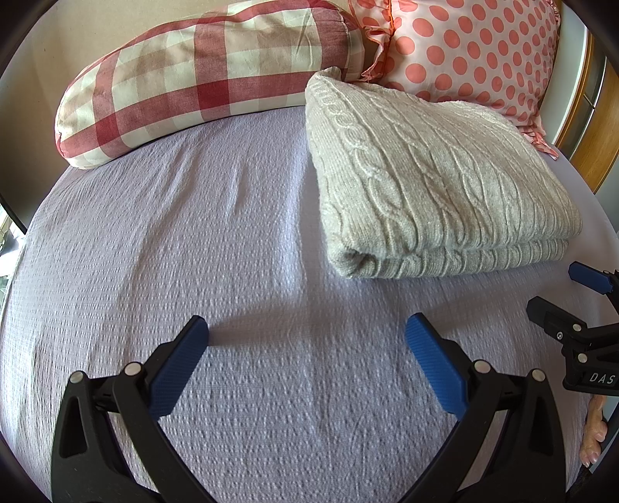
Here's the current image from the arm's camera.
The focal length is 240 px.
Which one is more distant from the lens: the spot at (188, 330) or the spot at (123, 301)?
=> the spot at (123, 301)
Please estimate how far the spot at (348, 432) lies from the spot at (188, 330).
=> ~8.8cm
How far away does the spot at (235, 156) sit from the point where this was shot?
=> ~19.8cm
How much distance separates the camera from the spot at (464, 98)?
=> ~24.6cm
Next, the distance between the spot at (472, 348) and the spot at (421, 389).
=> ~4.2cm
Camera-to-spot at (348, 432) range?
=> ~8.8cm
